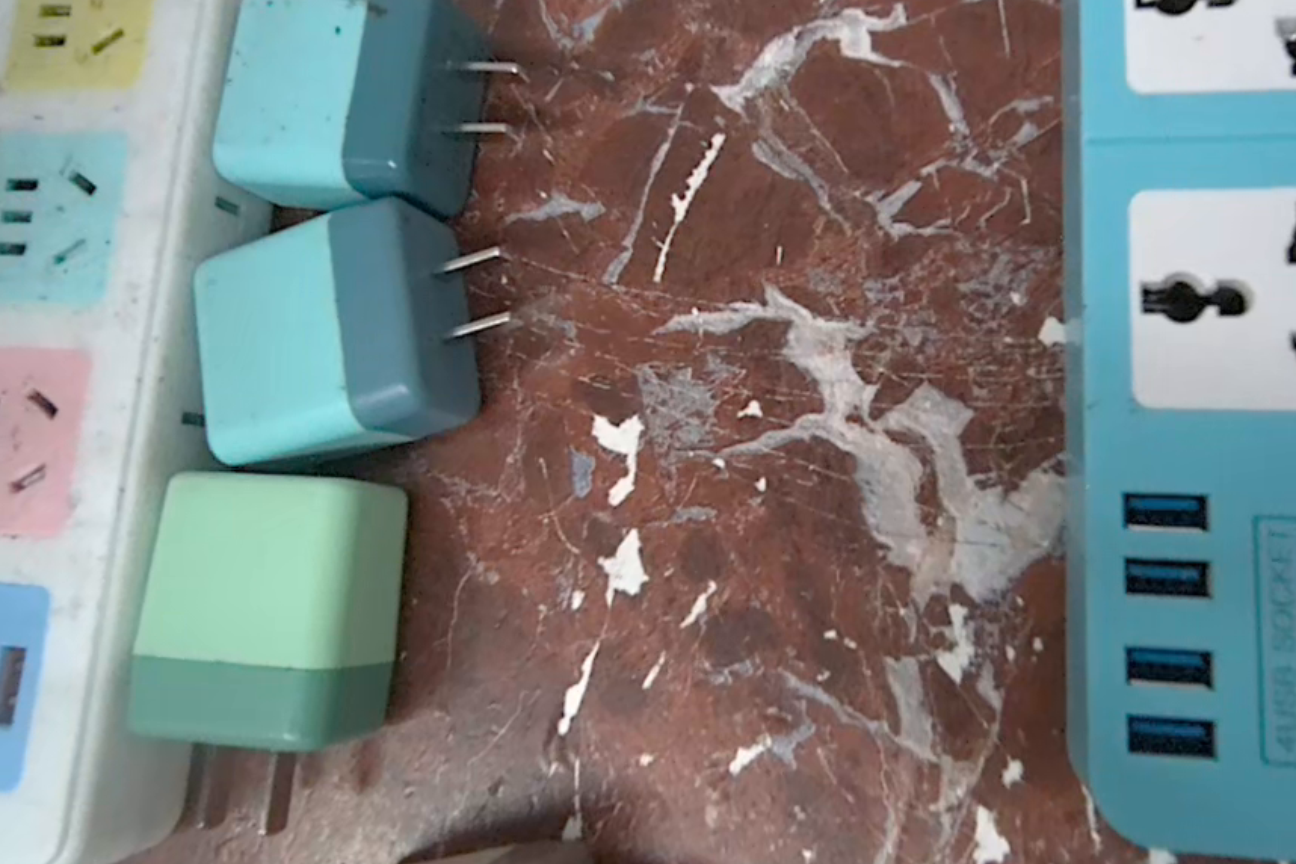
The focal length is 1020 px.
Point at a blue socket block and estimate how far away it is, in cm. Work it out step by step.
Location: (348, 85)
Edge pixels: (225, 85), (481, 104)
Apparent size = √((481 − 225)² + (104 − 85)²) = 257 px
True size ≈ 5.1 cm
Depth = focal length × true size ÷ apparent size = 1020 × 5.1 ÷ 257 = 20.2 cm
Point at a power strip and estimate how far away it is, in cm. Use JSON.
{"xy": [1254, 739], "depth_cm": 15.2}
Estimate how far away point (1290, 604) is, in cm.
15.4
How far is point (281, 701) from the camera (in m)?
0.184
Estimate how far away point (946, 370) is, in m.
0.200
